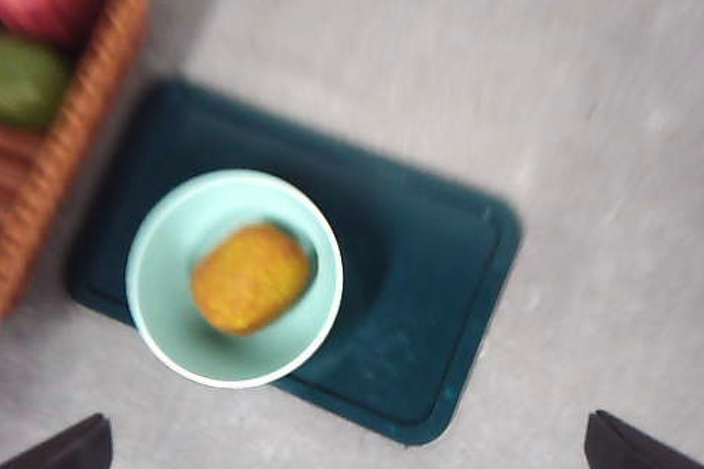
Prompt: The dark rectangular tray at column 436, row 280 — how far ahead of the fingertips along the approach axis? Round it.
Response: around 27 centimeters

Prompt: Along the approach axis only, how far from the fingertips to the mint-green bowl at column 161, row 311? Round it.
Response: around 24 centimeters

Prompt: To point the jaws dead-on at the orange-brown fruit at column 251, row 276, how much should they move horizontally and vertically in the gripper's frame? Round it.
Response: left 6 centimeters / down 6 centimeters

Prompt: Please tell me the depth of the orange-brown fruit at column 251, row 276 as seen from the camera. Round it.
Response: around 37 centimeters

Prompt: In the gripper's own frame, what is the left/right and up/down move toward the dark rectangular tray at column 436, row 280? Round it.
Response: right 5 centimeters / down 8 centimeters

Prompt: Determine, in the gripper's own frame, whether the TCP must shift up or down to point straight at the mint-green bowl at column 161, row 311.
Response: down

